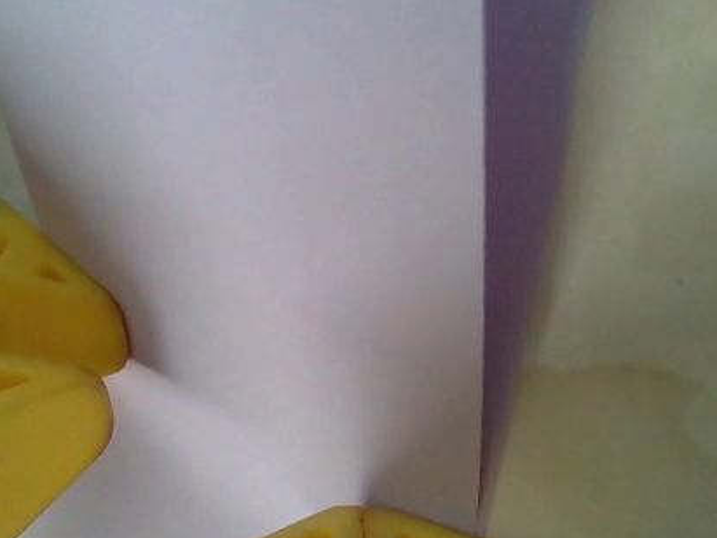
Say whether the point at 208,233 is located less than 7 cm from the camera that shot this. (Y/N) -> N
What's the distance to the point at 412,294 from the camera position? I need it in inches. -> ~3.0 in
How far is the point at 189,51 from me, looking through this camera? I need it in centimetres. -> ~9.1 cm
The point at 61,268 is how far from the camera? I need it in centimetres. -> ~12.3 cm
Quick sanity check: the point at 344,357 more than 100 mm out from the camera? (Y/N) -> N
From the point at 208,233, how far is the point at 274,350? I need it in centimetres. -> ~1.9 cm
